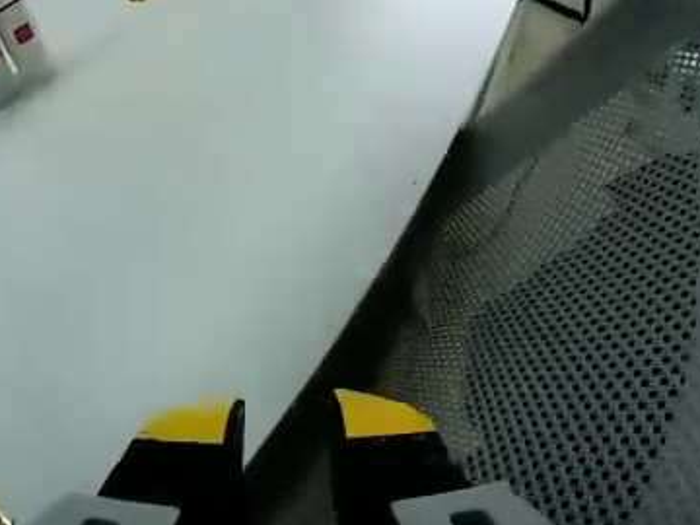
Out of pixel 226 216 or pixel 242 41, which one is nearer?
pixel 226 216

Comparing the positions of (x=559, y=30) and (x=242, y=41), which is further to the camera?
(x=559, y=30)

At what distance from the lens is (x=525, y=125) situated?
7.94 inches

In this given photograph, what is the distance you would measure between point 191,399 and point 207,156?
0.432 feet

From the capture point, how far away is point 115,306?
0.557 feet

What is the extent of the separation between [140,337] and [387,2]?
322mm

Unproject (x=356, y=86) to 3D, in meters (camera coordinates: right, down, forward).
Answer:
(0.007, -0.112, 0.247)

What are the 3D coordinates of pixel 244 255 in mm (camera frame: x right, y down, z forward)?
(-49, -3, 187)

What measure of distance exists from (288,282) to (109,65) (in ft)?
0.776

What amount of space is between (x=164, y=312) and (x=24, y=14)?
0.259m

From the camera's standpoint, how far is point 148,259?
18.2cm

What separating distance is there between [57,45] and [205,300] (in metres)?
0.311

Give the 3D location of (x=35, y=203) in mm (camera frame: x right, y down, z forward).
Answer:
(-186, -31, 191)

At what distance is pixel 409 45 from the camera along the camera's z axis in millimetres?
273

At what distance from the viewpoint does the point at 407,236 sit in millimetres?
204

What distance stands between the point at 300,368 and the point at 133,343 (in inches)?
2.97

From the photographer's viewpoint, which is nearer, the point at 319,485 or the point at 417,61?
the point at 319,485

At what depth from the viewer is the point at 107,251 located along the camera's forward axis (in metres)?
0.182

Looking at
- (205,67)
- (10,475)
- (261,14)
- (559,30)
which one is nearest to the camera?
(10,475)

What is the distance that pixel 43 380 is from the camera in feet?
0.486

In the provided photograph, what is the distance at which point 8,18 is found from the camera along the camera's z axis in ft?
0.597

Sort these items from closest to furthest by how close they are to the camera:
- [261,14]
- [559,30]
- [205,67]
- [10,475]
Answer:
[10,475], [205,67], [261,14], [559,30]

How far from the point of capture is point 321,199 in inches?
8.06
